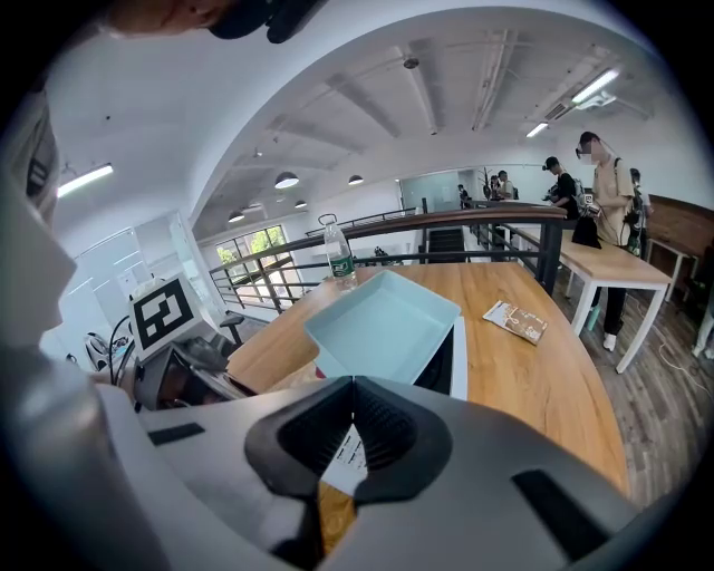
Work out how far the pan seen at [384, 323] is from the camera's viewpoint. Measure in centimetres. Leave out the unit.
27.1
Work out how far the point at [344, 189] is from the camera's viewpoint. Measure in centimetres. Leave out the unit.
557.8
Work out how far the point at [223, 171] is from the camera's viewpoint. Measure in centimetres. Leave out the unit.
145.0
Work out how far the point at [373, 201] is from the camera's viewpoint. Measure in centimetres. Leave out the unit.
562.4
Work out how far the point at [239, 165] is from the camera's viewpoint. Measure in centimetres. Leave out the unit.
305.2
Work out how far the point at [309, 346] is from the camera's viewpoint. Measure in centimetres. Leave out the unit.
46.4
